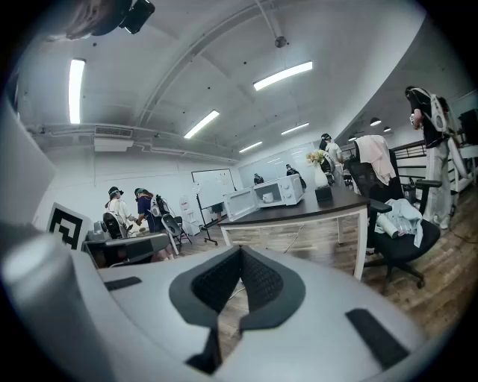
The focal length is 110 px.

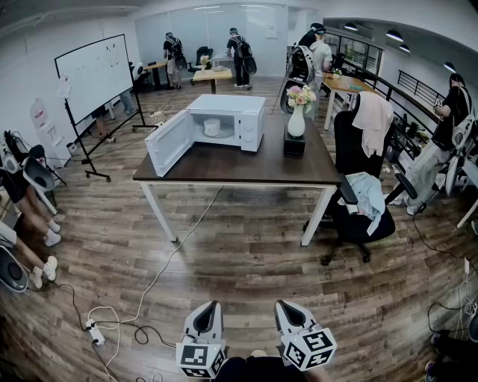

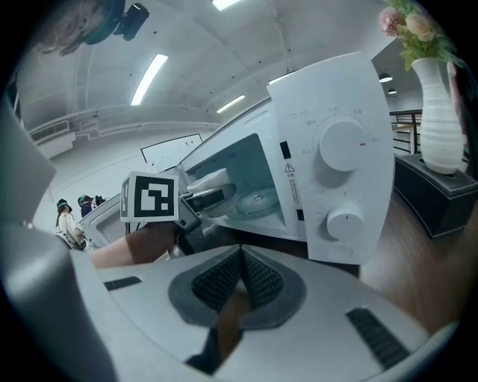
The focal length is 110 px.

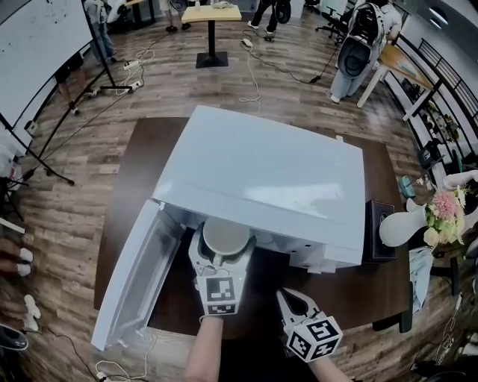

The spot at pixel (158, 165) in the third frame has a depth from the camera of 1.62 m.
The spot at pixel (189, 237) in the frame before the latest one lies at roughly 0.17 m from the camera.
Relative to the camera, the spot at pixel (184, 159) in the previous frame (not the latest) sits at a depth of 0.30 m.
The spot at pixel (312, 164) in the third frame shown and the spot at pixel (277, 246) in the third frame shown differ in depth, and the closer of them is the spot at pixel (312, 164) in the third frame shown.
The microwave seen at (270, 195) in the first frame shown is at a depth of 1.13 m.
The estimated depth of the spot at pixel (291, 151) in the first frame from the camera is 5.34 m.
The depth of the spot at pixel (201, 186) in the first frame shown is 2.63 m.
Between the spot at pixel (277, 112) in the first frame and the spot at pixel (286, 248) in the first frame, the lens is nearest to the spot at pixel (286, 248) in the first frame.
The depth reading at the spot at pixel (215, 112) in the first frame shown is 2.26 m.
